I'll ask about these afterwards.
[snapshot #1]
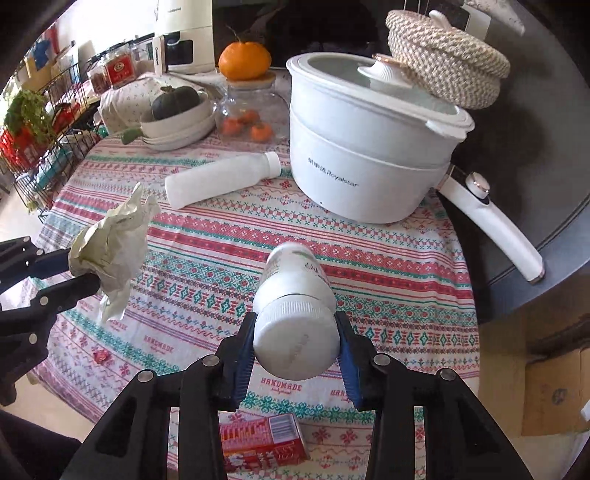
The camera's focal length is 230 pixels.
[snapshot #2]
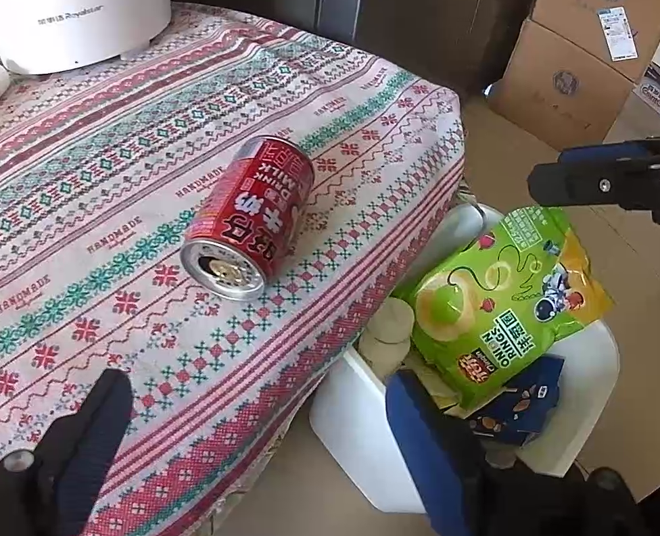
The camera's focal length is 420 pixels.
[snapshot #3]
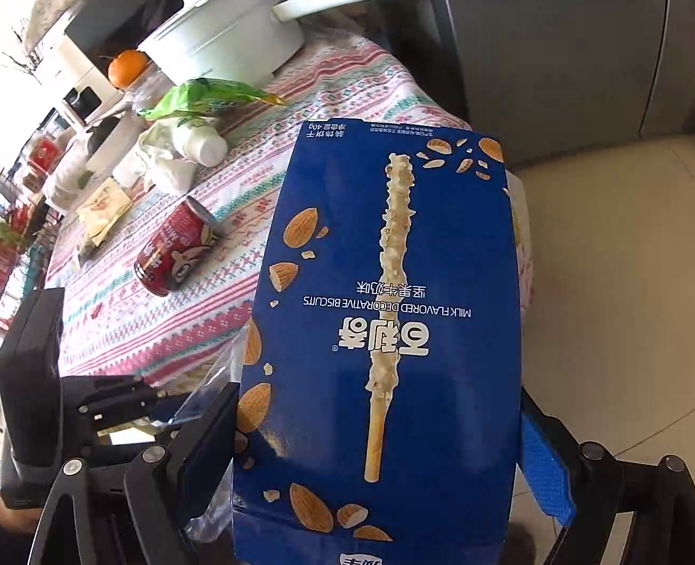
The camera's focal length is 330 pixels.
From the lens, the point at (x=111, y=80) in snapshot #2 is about 338 millimetres away.
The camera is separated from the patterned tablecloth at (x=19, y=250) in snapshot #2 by 216 millimetres.
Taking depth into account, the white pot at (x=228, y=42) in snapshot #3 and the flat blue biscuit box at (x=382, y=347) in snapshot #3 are 451 millimetres apart.
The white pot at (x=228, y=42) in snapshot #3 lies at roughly 333 millimetres from the camera.
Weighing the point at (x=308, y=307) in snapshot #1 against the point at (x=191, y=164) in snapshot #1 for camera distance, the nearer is the point at (x=308, y=307) in snapshot #1.
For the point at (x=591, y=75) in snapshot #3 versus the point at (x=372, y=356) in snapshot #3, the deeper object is the point at (x=591, y=75) in snapshot #3.
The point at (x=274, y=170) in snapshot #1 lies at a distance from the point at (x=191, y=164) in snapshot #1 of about 161 millimetres.
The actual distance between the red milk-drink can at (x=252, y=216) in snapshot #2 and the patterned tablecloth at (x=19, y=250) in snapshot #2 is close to 164 millimetres.
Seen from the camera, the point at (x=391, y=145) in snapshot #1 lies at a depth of 175 millimetres.
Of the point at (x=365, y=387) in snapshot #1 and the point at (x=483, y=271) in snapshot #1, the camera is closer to the point at (x=365, y=387) in snapshot #1.
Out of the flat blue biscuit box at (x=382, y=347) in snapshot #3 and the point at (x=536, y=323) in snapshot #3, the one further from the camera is the point at (x=536, y=323) in snapshot #3.
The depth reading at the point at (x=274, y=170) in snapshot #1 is 303 millimetres.
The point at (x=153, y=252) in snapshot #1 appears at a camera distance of 256 millimetres.
